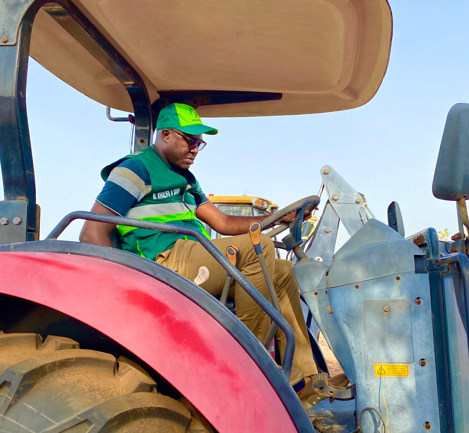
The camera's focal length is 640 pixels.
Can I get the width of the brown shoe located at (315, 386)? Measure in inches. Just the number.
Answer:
4.1
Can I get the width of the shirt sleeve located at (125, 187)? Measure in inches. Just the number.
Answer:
6.3
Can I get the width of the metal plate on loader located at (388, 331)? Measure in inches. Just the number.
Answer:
6.3
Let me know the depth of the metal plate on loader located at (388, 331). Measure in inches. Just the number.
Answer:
87.9
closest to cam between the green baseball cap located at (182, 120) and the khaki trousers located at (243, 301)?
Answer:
khaki trousers
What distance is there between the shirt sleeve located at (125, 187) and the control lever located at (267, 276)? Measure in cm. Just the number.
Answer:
70.7
